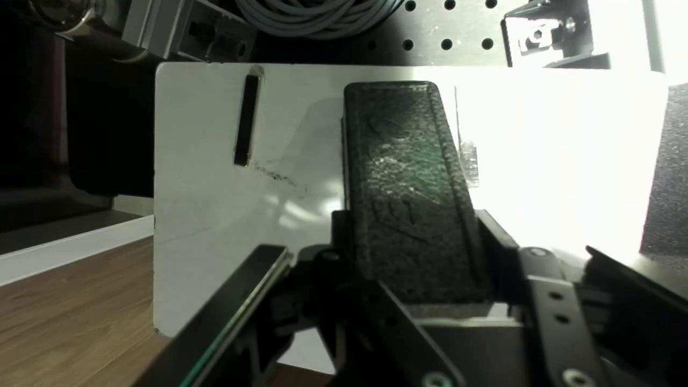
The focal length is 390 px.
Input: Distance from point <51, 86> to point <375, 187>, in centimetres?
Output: 122.9
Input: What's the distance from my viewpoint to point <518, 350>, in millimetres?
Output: 87
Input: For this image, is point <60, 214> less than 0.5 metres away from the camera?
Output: no
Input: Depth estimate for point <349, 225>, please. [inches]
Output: 5.8
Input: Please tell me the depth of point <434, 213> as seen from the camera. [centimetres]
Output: 15.2
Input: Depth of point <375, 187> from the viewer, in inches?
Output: 6.3
